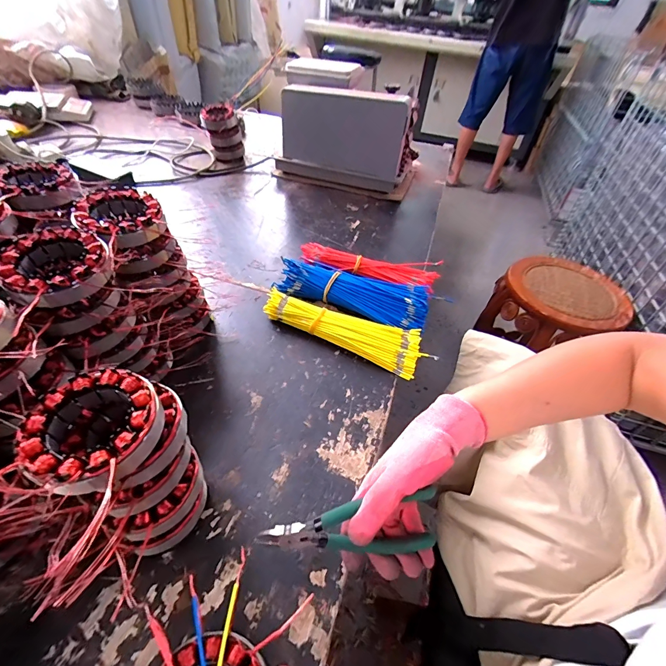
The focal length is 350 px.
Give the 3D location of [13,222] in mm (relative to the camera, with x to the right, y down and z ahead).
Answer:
(-357, -123, 390)

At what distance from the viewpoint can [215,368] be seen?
0.478 m

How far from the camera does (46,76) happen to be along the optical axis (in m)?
1.183

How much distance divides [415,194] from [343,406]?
0.670 meters

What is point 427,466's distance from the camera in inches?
10.96

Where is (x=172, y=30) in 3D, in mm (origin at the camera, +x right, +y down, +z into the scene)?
(-750, -1413, 1631)

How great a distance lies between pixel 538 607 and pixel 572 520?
10.1 centimetres

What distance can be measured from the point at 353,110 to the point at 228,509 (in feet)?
2.659

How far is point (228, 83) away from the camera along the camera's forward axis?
6.574ft

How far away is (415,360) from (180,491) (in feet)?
1.036

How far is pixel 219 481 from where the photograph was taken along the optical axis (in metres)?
0.373

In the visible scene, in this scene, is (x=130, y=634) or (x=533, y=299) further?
(x=533, y=299)

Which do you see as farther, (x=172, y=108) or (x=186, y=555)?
(x=172, y=108)

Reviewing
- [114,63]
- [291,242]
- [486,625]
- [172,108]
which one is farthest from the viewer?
[114,63]

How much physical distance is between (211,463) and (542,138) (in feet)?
8.360

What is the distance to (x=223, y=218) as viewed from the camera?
747 mm

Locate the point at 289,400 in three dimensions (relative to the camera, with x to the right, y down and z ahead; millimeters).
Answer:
(-56, 86, 447)

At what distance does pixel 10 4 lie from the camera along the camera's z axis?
116.1 centimetres

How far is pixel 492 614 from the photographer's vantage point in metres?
0.403

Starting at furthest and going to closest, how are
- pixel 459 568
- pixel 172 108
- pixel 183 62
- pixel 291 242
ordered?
1. pixel 183 62
2. pixel 172 108
3. pixel 291 242
4. pixel 459 568

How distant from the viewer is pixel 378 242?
0.723 meters

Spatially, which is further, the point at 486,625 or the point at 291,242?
the point at 291,242

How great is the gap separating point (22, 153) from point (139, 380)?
851mm
